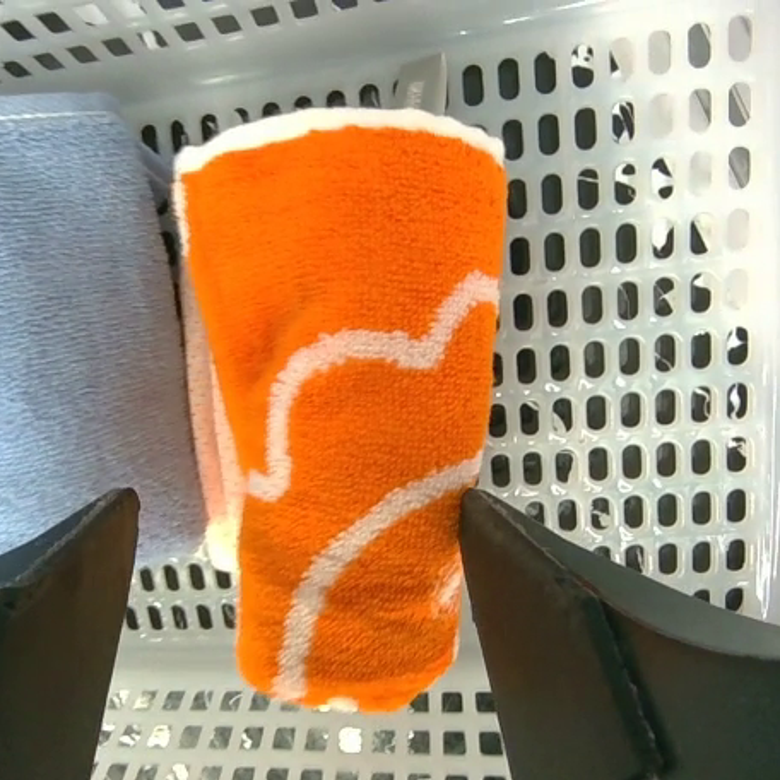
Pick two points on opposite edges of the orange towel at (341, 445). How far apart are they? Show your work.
Physical span ≈ 12.5 cm
Endpoints: (341, 110), (341, 705)
Span in pixels = 705 - 110 = 595 px
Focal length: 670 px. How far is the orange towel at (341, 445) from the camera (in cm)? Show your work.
Distance from the camera = focal length × physical span / span in pixels = 670 × 12.5 / 595 = 14.1 cm
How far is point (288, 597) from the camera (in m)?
0.15
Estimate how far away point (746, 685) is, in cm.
5.3
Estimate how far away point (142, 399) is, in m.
0.18
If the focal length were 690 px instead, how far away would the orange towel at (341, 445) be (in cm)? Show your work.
Distance from the camera = focal length × physical span / span in pixels = 690 × 12.5 / 595 = 14.5 cm
